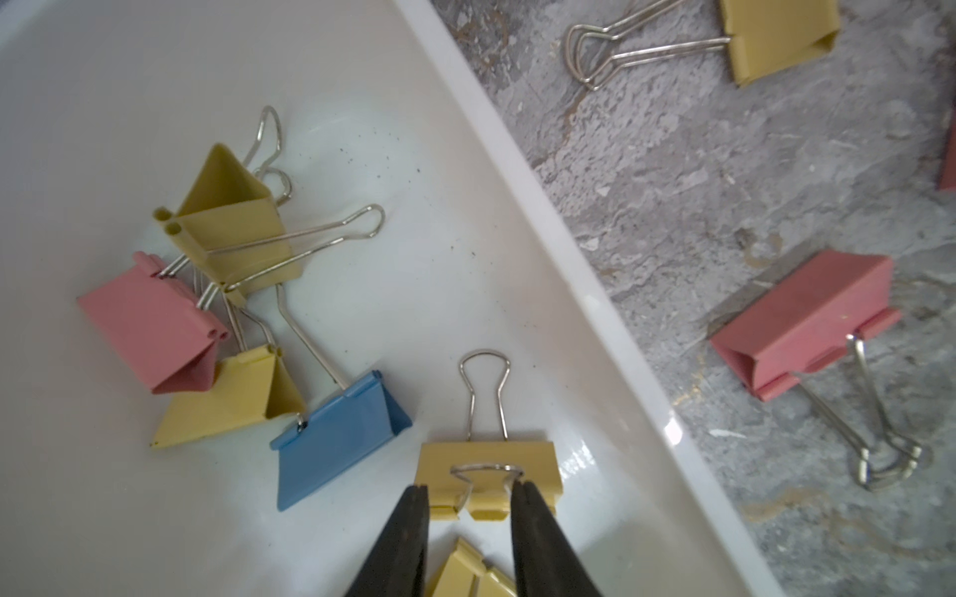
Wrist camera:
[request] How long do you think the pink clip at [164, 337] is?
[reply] 1.9 in
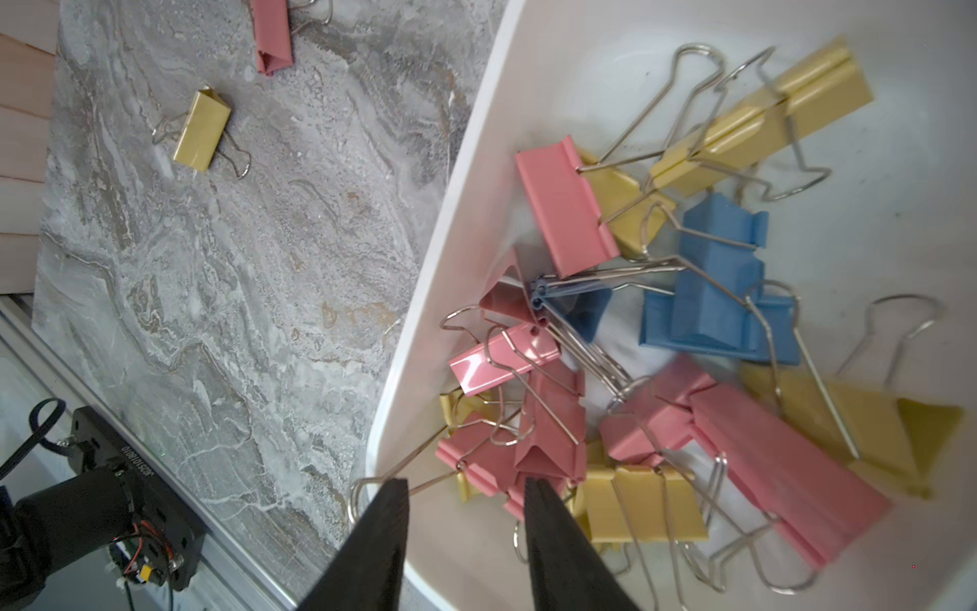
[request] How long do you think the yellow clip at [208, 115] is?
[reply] 2.1 in
